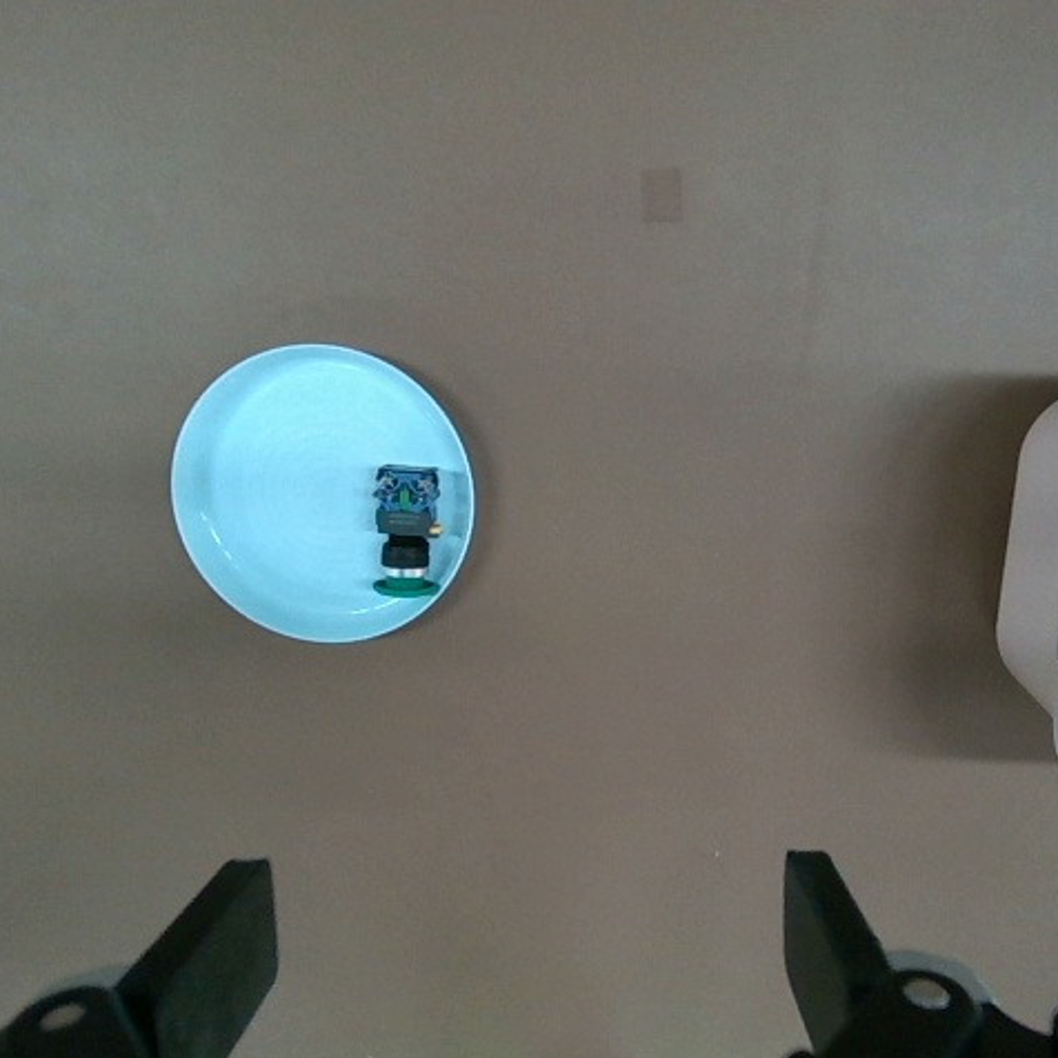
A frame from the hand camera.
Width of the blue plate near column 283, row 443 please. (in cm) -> 18.4cm
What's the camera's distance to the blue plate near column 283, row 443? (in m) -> 0.529m
